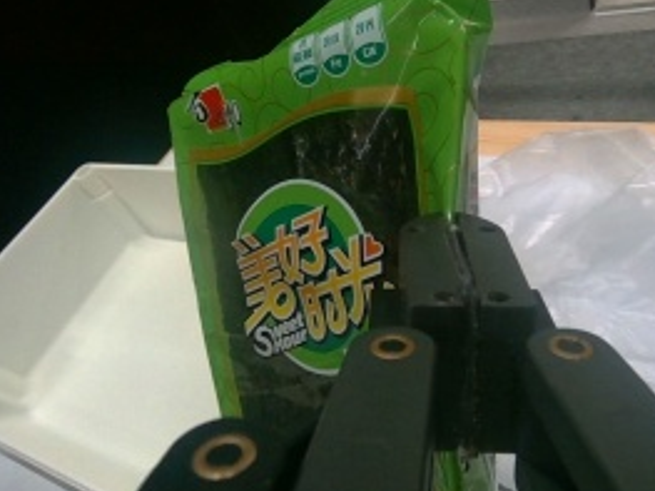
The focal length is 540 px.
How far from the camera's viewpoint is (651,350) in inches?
10.33

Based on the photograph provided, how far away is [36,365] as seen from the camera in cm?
46.8

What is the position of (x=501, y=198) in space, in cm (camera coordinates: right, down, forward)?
(9.6, -2.6, 28.7)

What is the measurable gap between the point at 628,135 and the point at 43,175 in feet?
3.711

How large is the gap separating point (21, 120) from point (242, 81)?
1105 mm

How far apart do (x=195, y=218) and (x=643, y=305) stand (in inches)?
9.43

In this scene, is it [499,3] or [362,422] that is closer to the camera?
[362,422]

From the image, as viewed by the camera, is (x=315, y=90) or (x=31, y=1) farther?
(x=31, y=1)

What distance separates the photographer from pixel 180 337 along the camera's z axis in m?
0.423

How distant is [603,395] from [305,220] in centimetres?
9.5

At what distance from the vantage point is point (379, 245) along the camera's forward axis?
5.02 inches

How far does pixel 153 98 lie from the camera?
49.42 inches

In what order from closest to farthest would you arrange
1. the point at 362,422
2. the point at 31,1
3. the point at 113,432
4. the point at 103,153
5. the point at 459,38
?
the point at 362,422, the point at 459,38, the point at 113,432, the point at 31,1, the point at 103,153

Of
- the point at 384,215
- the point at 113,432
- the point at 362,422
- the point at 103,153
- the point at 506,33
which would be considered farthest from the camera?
the point at 506,33

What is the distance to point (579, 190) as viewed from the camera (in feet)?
0.933

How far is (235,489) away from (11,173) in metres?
1.201

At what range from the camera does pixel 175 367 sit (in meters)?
0.407

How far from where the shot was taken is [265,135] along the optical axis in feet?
0.479

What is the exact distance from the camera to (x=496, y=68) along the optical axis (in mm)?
1529

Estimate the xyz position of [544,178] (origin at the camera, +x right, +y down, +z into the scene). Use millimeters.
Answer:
(120, -37, 285)

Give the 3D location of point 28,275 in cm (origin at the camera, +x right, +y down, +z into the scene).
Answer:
(-23.3, 2.3, 46.4)

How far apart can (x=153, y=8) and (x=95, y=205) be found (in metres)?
0.863

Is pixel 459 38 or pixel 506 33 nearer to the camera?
pixel 459 38
